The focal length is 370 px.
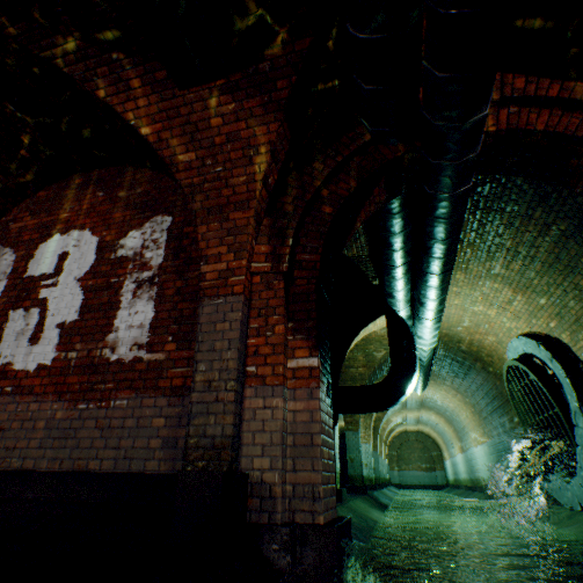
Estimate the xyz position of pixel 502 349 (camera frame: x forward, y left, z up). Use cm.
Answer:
(983, -546, -149)

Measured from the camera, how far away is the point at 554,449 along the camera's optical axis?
7.88 meters

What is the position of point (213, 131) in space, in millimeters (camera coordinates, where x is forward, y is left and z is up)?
(3934, 837, 1720)

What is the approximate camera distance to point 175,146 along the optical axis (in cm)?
406

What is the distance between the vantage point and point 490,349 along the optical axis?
10398mm

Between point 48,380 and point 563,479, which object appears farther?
point 563,479

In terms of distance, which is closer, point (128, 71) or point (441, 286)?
point (128, 71)

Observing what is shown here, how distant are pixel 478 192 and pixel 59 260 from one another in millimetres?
6097

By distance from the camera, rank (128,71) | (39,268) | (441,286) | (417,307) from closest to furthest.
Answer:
1. (128,71)
2. (39,268)
3. (441,286)
4. (417,307)

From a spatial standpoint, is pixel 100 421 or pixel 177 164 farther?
pixel 177 164

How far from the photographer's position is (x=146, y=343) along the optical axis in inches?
153

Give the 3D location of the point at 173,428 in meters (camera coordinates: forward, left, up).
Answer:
(3.39, 1.09, -1.26)

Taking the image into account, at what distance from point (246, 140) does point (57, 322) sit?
308 centimetres

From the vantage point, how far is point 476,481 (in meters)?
18.3

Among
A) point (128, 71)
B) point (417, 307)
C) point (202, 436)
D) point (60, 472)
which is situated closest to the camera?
point (202, 436)

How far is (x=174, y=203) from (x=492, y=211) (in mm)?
4881

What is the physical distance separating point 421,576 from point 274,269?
307 cm

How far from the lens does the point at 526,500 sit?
1029 cm

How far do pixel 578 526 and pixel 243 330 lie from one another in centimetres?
687

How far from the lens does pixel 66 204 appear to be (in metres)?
5.32

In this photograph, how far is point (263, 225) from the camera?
3.97m

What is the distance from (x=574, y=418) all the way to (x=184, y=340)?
22.9 feet

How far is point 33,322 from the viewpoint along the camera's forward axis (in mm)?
4454
